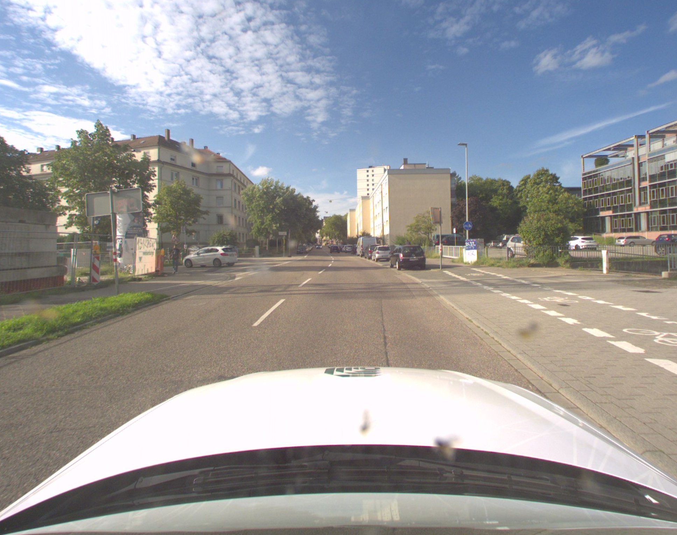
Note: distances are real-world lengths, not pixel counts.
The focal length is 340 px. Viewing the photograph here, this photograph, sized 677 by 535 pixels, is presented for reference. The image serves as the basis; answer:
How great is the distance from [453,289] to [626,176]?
6154 cm

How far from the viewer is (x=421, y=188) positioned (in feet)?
215

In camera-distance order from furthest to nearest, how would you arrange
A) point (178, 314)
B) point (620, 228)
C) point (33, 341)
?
point (620, 228), point (178, 314), point (33, 341)

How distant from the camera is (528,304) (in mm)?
7570

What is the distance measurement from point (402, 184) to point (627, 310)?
6149 cm

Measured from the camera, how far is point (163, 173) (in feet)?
162

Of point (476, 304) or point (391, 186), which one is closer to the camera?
point (476, 304)

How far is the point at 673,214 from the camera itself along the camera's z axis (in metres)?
44.8

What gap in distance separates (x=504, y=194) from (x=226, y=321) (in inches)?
2802

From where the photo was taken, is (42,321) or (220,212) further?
(220,212)

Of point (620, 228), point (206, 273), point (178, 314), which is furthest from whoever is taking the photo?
point (620, 228)

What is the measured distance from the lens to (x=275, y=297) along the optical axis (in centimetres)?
992

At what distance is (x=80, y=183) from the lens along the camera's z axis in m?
19.8

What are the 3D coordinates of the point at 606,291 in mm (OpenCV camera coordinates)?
(7473, 644, 9331)

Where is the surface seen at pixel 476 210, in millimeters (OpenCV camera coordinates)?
(26409, -10929, 63522)

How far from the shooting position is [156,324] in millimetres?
7178

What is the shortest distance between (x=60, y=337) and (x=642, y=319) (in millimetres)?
10474

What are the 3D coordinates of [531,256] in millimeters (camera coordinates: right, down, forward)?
(11009, -622, 19044)

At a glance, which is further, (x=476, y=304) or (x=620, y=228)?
(x=620, y=228)

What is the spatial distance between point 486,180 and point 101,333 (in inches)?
2840

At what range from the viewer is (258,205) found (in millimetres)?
46306

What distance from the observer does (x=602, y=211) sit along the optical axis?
57.6 meters

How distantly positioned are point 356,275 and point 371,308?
949cm
